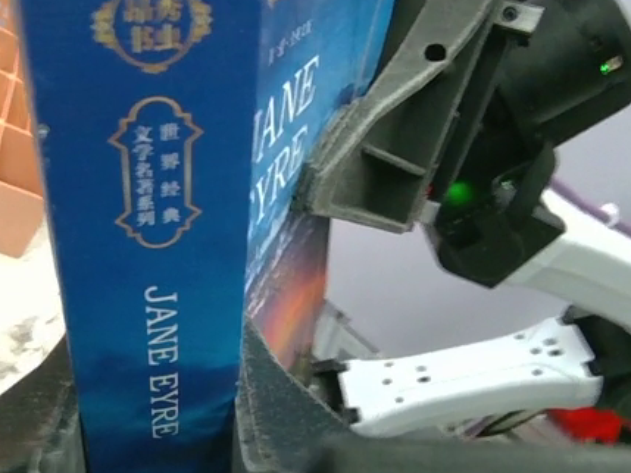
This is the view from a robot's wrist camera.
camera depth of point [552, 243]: 40.4 cm
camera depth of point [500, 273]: 38.8 cm
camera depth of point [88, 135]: 6.5 cm
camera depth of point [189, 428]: 9.7 cm
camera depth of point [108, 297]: 7.8 cm
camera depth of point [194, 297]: 8.3 cm
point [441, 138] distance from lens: 23.9 cm
